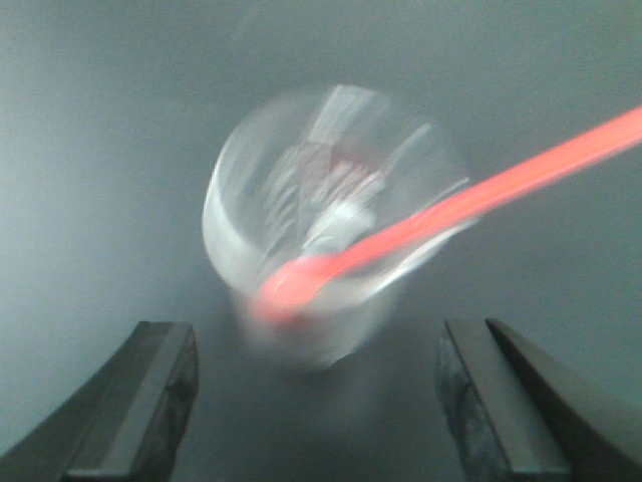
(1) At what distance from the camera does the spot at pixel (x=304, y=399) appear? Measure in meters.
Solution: 0.199 meters, roughly.
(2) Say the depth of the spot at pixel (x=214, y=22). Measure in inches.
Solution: That's 12.4 inches.
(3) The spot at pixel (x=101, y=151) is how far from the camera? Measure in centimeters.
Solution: 25.2 centimeters from the camera.
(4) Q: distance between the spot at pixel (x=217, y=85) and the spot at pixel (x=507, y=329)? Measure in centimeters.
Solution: Approximately 22.9 centimeters.
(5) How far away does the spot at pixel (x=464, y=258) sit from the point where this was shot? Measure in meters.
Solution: It's 0.243 meters away.
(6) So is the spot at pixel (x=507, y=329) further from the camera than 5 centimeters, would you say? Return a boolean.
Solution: true
